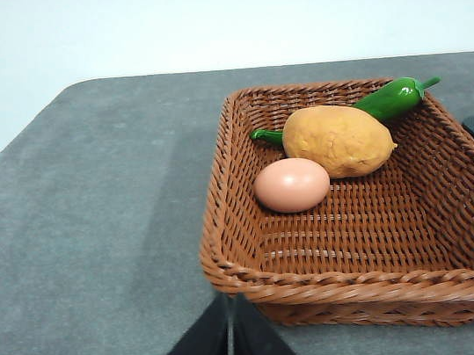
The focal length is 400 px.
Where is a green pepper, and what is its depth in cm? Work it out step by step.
Pixel: (396, 96)
Opposite edges: (390, 82), (407, 110)
Apparent size = sqrt((407 - 390)^2 + (110 - 82)^2) = 33 px
Actual size ≈ 3.1 cm
Distance from the camera = focal length * actual size / apparent size = 400 * 3.1 / 33 = 37.6 cm
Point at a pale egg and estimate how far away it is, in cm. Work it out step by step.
Pixel: (291, 184)
Opposite edges: (253, 185), (329, 185)
Apparent size = 329 - 253 = 76 px
Actual size ≈ 5.9 cm
Distance from the camera = focal length * actual size / apparent size = 400 * 5.9 / 76 = 31.1 cm
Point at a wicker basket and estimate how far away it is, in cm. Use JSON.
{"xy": [356, 293], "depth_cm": 19.1}
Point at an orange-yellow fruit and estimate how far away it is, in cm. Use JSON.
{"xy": [338, 141], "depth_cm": 32.6}
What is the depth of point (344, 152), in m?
0.327
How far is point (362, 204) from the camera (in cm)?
33.2
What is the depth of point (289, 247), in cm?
29.5
